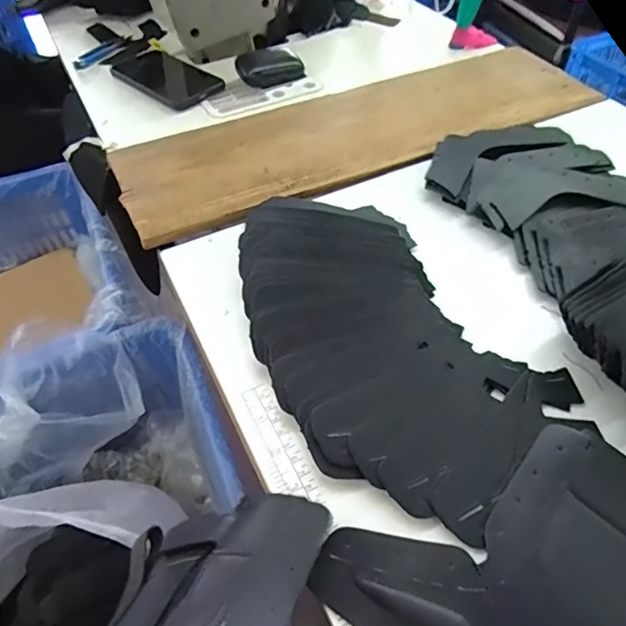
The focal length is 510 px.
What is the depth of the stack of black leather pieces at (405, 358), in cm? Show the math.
Edges: (241, 234), (512, 476)
True size ≈ 26.3 cm
Size in pixels = √((512 − 241)² + (476 − 234)²) = 363 px
Distance = focal length × true size / size in pixels = 510 × 26.3 / 363 = 37.0 cm
